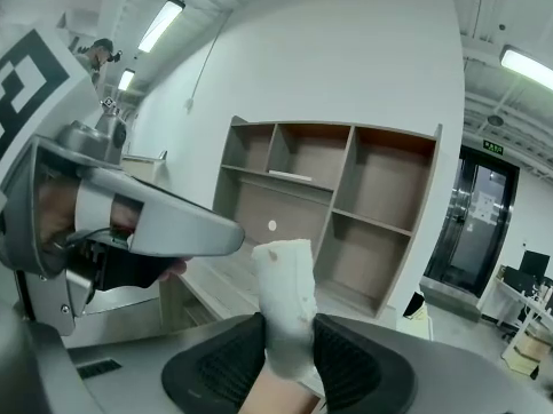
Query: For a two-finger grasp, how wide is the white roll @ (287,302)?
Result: approximately 34 millimetres
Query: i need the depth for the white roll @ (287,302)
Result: approximately 99 millimetres
